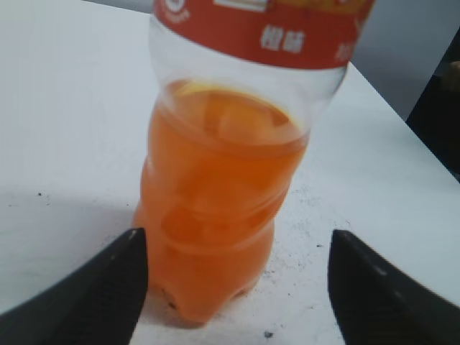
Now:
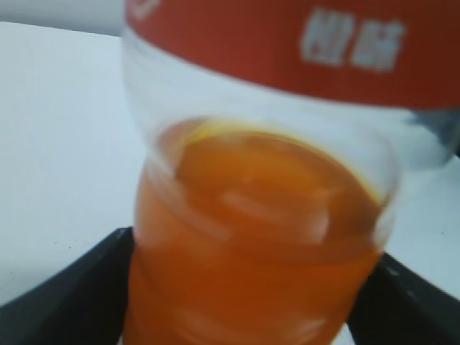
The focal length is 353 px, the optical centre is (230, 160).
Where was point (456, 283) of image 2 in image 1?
[391, 215]
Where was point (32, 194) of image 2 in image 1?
[78, 137]
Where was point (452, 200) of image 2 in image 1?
[400, 162]
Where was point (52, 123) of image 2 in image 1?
[84, 85]
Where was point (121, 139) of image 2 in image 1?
[141, 101]
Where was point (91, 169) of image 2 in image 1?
[120, 122]
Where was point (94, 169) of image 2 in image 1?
[123, 122]
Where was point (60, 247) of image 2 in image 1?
[104, 174]
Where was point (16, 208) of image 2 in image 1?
[67, 146]
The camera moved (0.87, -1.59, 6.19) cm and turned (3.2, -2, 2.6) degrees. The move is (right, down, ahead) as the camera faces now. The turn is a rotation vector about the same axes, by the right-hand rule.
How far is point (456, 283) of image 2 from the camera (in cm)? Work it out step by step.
Same point in image 1: (391, 215)
Lens distortion: small
Corrected for the turn = (391, 215) rotated by (-3.2, 2, -2.6) degrees = (411, 229)
Parallax in y = 229 − 283 = -54 px
Pixels from centre = 229 − 160 = 69 px
Depth = (focal length × move down − pixels from centre × move ahead) ÷ parallax = (353 × (-1.59) − 69 × 6.19) ÷ (-54) = (-561.27 − 427.11) ÷ (-54) = -988.38 ÷ (-54) = 18.3 cm
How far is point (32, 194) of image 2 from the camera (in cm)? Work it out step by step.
Same point in image 1: (78, 137)
Lens distortion: small
Corrected for the turn = (78, 137) rotated by (-3.2, 2, -2.6) degrees = (92, 163)
Parallax in x = 92 − 32 = 60 px
Pixels from centre = 92 − 230 = -138 px
Depth = (focal length × move right − pixels from centre × move ahead) ÷ parallax = (353 × 0.87 − (-138) × 6.19) ÷ 60 = (307.11 − (-854.22)) ÷ 60 = 1161.33 ÷ 60 = 19.4 cm
